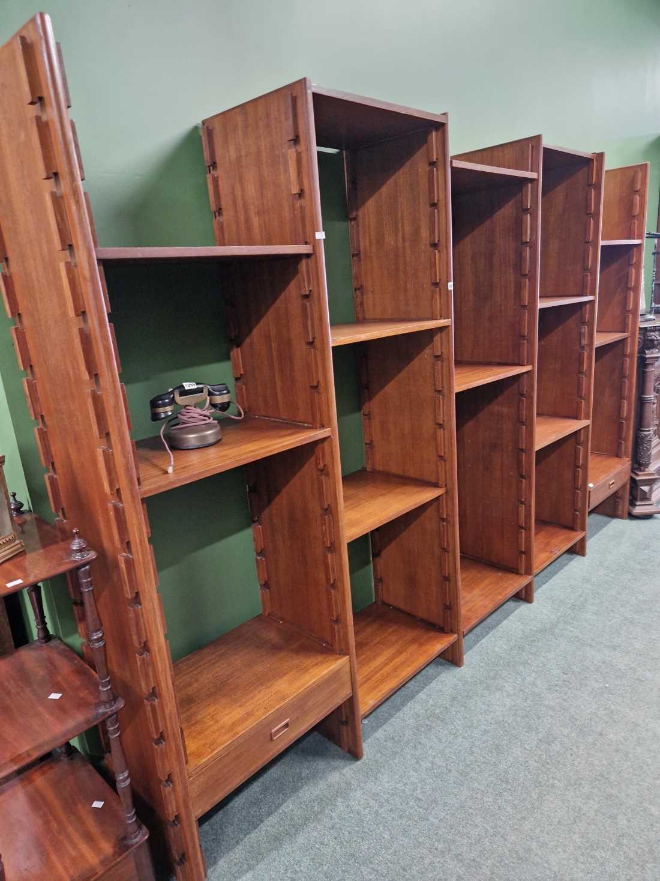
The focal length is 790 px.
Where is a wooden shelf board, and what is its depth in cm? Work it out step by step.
Location: (198, 254)
Edge pixels: (96, 257), (312, 248)
Size in pixels = √((312 - 96)² + (257 - 248)²) = 216 px
Physical size ≈ 54.3 cm
Depth = focal length × physical size / size in pixels = 790 × 54.3 / 216 = 198.6 cm
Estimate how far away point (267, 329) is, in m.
2.452
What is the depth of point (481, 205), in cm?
328.0
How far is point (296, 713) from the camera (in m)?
2.402
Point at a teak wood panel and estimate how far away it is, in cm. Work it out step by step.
Location: (287, 211)
Edge pixels: (255, 100), (361, 750)
Size in pixels = √((361 - 255)² + (750 - 100)²) = 659 px
Physical size ≈ 192.4 cm
Depth = focal length × physical size / size in pixels = 790 × 192.4 / 659 = 230.6 cm
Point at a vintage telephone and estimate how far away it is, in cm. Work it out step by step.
Location: (192, 415)
Edge pixels: (160, 433), (230, 394)
Size in pixels = √((230 - 160)² + (433 - 394)²) = 80 px
Physical size ≈ 23.1 cm
Depth = focal length × physical size / size in pixels = 790 × 23.1 / 80 = 228.1 cm
